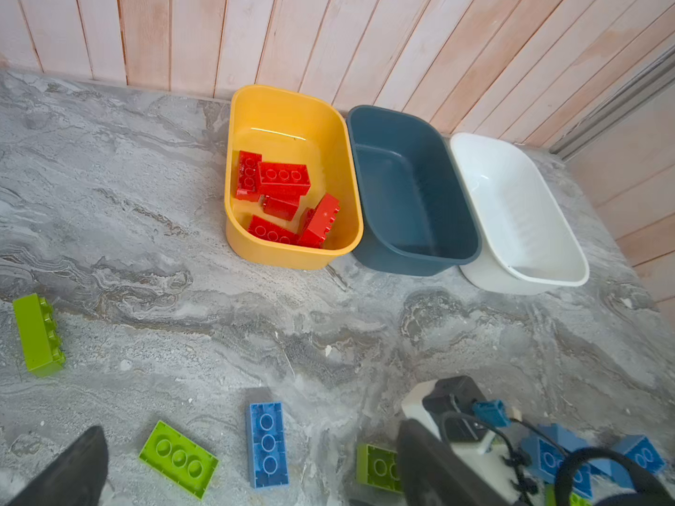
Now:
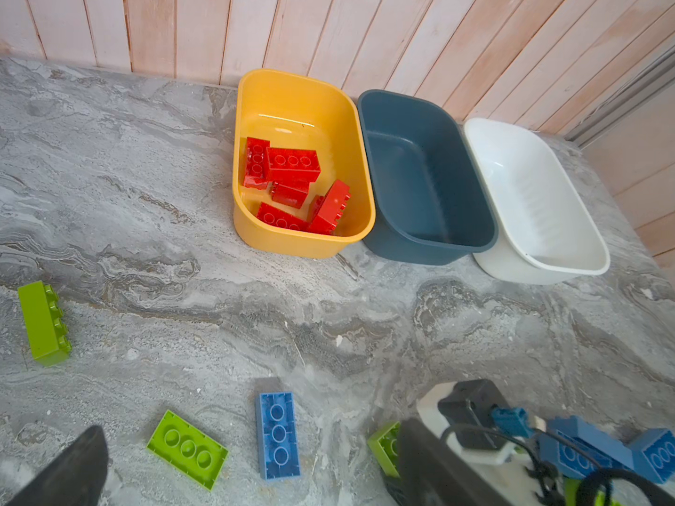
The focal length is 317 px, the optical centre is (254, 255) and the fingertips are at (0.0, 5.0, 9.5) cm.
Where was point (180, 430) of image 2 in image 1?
[171, 440]
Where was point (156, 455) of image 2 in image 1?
[148, 465]
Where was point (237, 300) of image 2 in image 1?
[228, 311]
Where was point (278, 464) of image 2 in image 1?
[268, 473]
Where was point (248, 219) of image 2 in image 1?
[239, 232]
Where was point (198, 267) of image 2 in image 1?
[191, 278]
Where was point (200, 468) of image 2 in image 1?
[191, 477]
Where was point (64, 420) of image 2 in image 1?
[58, 431]
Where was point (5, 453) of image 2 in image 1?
out of view
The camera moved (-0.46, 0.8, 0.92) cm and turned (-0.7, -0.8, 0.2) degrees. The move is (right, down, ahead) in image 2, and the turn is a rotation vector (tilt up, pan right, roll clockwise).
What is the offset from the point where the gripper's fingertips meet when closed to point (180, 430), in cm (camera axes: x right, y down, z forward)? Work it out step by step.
In image 1: (171, 440)
Lens distortion: small
Without the rotation = (171, 440) rotated by (0.7, 0.8, -0.2) degrees = (177, 434)
Shift in y = 434 − 430 = 4 px, too small to triangulate
Depth ≈ 27.3 cm
Right of the camera ≈ -6.3 cm
Down from the camera ≈ 14.1 cm
Offset = (right, down, depth) − fingertips = (-6.3, 14.1, 27.3) − (0.0, 5.0, 9.5) = (-6.3, 9.1, 17.8) cm
Between the fingers? no
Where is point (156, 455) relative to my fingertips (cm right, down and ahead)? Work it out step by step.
In image 1: (148, 465)
Lens distortion: small
Without the rotation = (148, 465) rotated by (0.7, 0.8, -0.2) degrees = (154, 459)
Shift in y = 459 − 455 = 4 px, too small to triangulate
Depth ≈ 26.2 cm
Right of the camera ≈ -8.0 cm
Down from the camera ≈ 15.4 cm
Offset = (right, down, depth) − fingertips = (-8.0, 15.4, 26.2) − (0.0, 5.0, 9.5) = (-8.0, 10.4, 16.7) cm
Between the fingers? no
